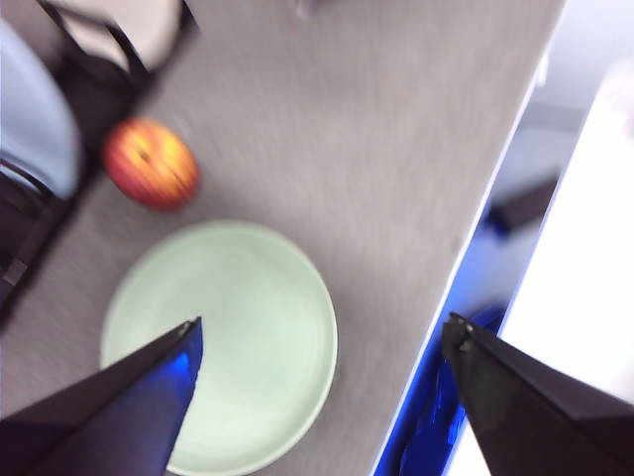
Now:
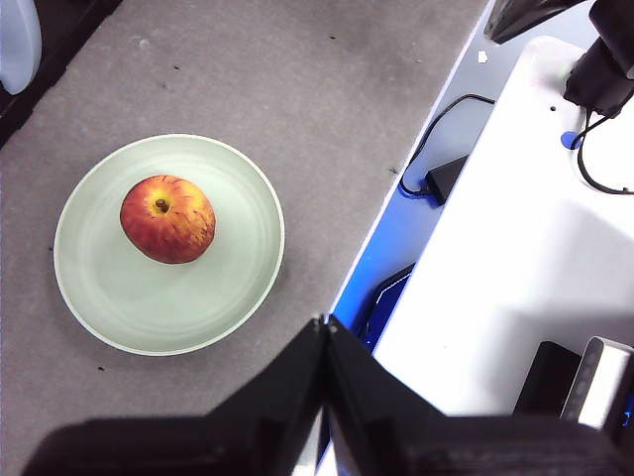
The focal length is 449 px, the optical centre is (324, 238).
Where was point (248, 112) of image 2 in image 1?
[292, 192]
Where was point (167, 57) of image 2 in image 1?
[208, 139]
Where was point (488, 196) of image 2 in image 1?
[577, 272]
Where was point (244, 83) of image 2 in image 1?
[286, 161]
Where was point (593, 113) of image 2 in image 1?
out of view
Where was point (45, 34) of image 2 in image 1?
[88, 129]
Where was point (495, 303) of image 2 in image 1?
hidden
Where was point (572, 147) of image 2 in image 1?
out of view
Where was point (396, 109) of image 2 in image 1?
[455, 174]
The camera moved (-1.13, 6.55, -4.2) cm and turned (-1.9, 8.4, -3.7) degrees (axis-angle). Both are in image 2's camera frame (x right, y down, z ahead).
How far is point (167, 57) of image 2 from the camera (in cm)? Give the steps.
Match in image 1: (208, 139)
Lens distortion: small
Without the rotation = (208, 139) rotated by (1.9, -8.4, 3.7) degrees = (141, 108)
Shift in y = 108 - 57 = 51 px
Pixels from centre = 108 - 238 = -130 px
Depth = (focal length × move down - pixels from centre × move ahead) / shift = (449 × 6.55 - (-130) × (-4.2)) / 51 = (2940.95 - 546) / 51 = 2394.95 / 51 = 47.0 cm
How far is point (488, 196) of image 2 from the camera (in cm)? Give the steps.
Match in image 1: (577, 272)
Lens distortion: small
Without the rotation = (577, 272) rotated by (1.9, -8.4, 3.7) degrees = (494, 268)
Shift in y = 268 - 196 = 72 px
Pixels from centre = 268 - 238 = 30 px
Depth = (focal length × move down - pixels from centre × move ahead) / shift = (449 × 6.55 - 30 × (-4.2)) / 72 = (2940.95 - (-126)) / 72 = 3066.95 / 72 = 42.6 cm
